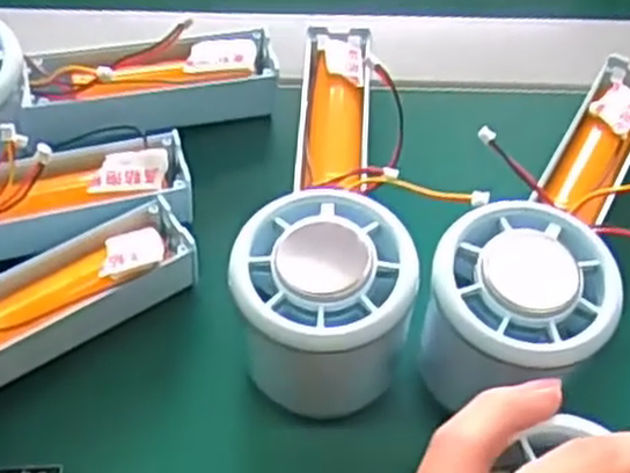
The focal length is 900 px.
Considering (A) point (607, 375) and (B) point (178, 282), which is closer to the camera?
(B) point (178, 282)

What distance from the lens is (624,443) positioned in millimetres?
226

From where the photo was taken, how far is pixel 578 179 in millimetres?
325

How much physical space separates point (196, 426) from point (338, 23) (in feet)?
0.55

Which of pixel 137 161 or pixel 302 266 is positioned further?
pixel 137 161

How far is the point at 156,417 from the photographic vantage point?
0.32 m

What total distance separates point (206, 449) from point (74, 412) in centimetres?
4.8

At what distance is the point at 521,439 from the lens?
0.817ft

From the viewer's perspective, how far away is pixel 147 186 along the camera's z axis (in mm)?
326

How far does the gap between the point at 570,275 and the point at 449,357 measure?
0.05m

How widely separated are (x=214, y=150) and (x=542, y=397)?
0.18 metres

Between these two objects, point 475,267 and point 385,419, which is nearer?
point 475,267

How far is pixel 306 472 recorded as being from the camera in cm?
31.2

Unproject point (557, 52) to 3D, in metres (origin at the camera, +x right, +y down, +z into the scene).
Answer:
(0.102, -0.077, 0.375)

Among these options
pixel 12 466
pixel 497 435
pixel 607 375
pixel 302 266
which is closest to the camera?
pixel 497 435

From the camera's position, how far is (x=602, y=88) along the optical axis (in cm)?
34.1

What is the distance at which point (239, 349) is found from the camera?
0.32 m

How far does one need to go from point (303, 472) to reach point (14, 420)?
3.97 inches

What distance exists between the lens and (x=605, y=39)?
0.37m

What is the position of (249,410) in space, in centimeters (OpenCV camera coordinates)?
(-2.3, 6.2, 31.7)

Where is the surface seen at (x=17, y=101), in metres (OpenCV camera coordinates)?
(-0.107, -0.048, 0.323)

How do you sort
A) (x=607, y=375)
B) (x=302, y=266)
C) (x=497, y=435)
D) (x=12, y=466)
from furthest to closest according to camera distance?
(x=607, y=375)
(x=12, y=466)
(x=302, y=266)
(x=497, y=435)
